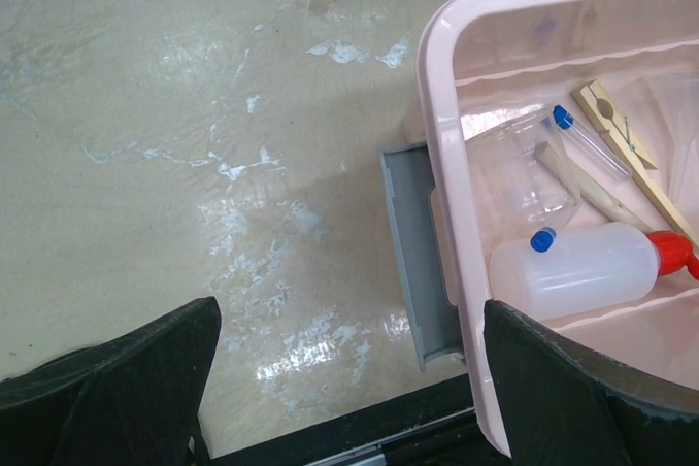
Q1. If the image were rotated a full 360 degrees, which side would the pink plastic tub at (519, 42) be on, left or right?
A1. right

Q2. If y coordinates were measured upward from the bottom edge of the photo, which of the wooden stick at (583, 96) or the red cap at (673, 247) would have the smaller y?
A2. the red cap

